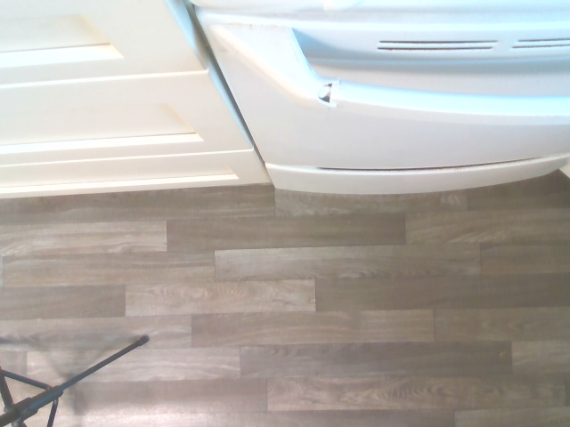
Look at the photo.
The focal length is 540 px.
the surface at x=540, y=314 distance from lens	111.4 centimetres
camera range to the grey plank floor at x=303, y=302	113.6 centimetres
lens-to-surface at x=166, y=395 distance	113.6 centimetres
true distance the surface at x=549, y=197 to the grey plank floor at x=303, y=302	55.4 centimetres
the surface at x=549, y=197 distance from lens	112.7 centimetres
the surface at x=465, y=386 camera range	111.2 centimetres
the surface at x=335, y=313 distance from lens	113.1 centimetres
